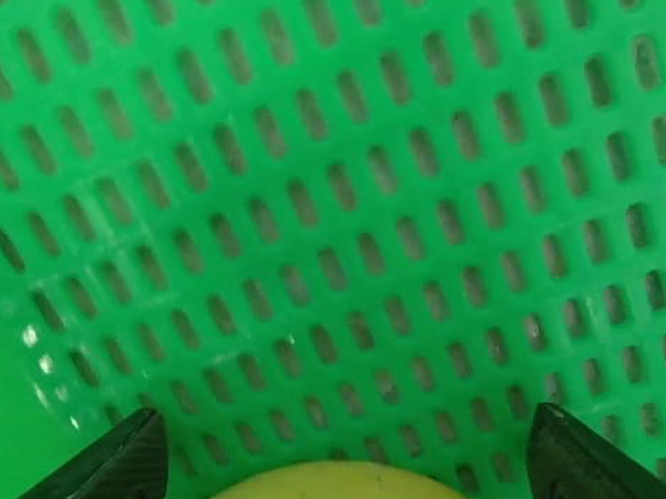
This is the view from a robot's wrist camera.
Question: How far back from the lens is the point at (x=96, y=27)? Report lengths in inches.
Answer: approximately 3 inches

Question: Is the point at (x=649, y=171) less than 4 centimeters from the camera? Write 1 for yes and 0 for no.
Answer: 0

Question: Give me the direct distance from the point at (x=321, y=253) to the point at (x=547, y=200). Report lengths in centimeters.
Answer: approximately 4 centimeters

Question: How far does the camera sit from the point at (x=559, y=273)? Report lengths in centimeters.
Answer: approximately 9 centimeters

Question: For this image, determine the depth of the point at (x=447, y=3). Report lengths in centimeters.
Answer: approximately 8 centimeters

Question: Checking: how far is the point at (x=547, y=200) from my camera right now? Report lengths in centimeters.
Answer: approximately 9 centimeters

